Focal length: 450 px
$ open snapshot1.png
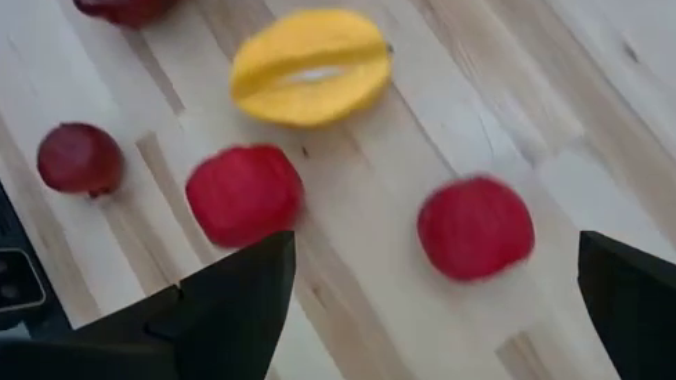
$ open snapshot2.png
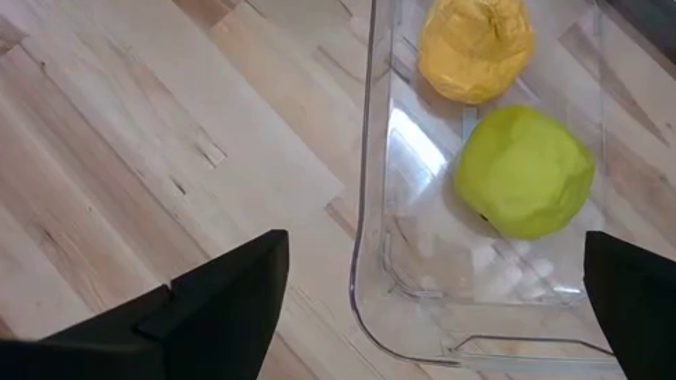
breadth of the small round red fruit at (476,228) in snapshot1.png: 59 mm
